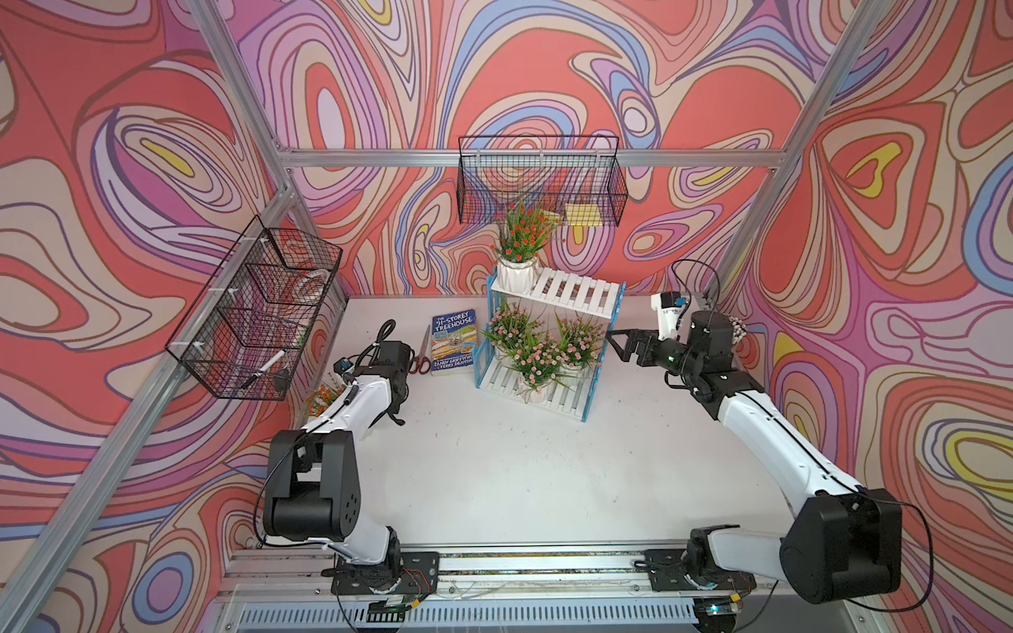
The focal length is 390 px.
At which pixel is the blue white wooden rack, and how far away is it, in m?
(544, 347), 0.882 m
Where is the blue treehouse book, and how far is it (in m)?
(455, 348), 1.067 m
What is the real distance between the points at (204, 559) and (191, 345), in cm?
39.7
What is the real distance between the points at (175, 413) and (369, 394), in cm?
34.7
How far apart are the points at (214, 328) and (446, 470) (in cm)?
89.6
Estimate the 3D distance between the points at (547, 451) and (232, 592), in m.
0.672
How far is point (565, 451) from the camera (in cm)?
90.9
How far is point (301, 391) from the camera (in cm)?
103.7
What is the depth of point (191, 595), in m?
0.664
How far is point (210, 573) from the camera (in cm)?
70.8
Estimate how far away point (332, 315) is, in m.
1.221
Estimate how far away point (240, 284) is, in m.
0.749
